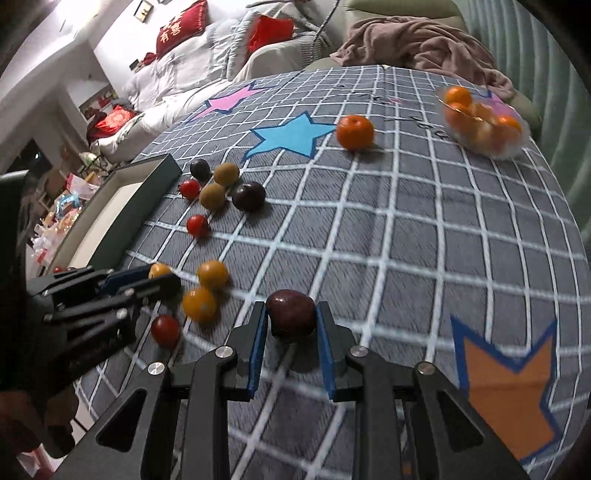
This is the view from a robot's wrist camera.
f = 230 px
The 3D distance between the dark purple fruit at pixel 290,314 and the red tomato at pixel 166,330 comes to 9.2 cm.
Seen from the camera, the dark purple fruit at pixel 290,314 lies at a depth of 10.4 cm.
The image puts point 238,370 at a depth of 6.8 cm.
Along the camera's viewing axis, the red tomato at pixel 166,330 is 13.2 cm out.
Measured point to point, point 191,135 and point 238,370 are 43.5 cm apart.
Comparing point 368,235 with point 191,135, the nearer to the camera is point 368,235.
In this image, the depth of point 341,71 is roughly 40.3 cm.
